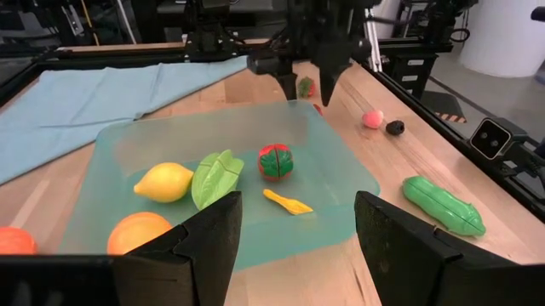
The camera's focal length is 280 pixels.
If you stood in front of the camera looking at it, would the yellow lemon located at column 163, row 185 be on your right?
yes
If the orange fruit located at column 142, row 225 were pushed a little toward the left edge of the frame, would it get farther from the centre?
yes
